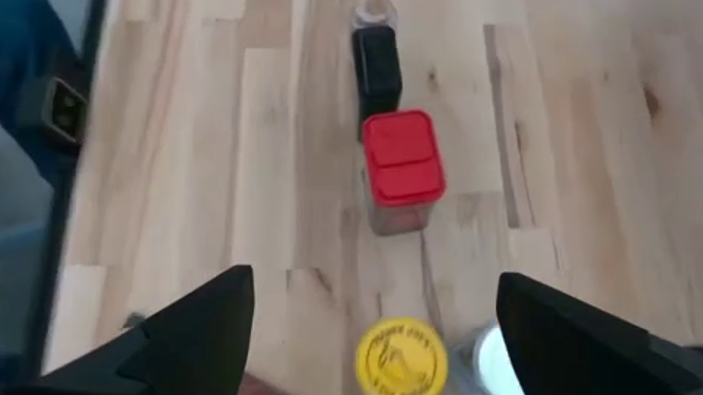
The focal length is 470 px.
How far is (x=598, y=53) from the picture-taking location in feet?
1.423

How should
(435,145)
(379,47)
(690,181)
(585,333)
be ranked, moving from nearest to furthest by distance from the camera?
(585,333)
(435,145)
(379,47)
(690,181)

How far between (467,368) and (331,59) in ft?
0.960

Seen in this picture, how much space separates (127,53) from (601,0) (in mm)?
450

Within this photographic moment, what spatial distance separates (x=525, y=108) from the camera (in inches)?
16.38

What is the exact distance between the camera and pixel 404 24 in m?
0.447

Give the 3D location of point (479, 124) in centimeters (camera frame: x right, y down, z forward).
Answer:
(10.9, -6.3, 41.1)

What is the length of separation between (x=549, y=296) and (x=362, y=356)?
17.5cm

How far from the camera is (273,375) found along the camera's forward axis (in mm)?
346

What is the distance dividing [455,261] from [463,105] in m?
0.139

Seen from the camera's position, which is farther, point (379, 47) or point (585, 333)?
point (379, 47)

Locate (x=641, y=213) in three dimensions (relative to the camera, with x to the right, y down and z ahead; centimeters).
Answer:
(23.1, 1.3, 38.3)

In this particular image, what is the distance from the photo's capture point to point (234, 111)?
0.419m

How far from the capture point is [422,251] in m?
0.376

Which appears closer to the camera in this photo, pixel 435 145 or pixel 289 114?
pixel 435 145

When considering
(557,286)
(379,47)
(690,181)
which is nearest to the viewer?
(379,47)

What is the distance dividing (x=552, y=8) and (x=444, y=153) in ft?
0.606

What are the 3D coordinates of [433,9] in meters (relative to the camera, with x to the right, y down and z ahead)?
(0.077, -0.178, 0.452)

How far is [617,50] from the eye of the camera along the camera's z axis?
1.425 feet

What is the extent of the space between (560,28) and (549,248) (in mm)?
210

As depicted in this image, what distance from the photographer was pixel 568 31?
1.450 ft

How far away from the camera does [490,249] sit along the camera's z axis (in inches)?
14.78

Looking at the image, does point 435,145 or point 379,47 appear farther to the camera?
point 379,47
